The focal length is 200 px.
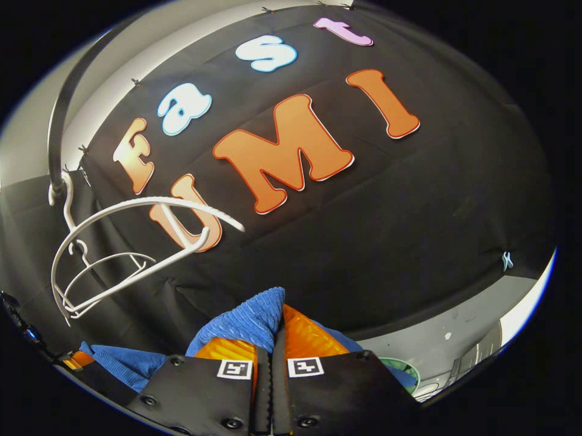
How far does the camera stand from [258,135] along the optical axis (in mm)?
543

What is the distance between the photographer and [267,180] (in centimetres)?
58.2

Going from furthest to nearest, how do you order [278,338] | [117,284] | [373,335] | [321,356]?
[373,335] > [117,284] > [278,338] > [321,356]

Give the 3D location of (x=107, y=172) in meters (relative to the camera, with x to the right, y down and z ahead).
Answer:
(-0.914, -0.279, 0.625)

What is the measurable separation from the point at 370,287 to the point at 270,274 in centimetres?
42.2

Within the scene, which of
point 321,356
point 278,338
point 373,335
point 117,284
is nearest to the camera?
point 321,356

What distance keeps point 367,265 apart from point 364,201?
0.28 metres

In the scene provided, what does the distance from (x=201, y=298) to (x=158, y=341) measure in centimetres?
35.0

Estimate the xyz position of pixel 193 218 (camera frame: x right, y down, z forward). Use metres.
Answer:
(-0.349, 0.003, 0.632)

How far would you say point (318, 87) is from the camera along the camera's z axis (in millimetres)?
481

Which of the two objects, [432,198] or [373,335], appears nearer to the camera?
[432,198]

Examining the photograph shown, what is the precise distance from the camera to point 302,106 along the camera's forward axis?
507mm

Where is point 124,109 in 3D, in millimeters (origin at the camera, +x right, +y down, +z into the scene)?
(-795, -638, 536)

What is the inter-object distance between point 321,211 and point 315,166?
0.16 meters

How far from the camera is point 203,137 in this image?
0.56 m

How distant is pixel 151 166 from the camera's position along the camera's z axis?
1.930 feet

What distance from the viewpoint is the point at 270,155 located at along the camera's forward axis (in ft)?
1.83

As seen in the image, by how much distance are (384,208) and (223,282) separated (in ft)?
2.33

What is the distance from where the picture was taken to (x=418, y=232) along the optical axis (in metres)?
0.60

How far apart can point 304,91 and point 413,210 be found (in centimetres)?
56.2

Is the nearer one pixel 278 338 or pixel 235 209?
pixel 278 338

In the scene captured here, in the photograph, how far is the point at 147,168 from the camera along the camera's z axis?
591 mm

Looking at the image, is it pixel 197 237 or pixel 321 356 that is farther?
pixel 197 237
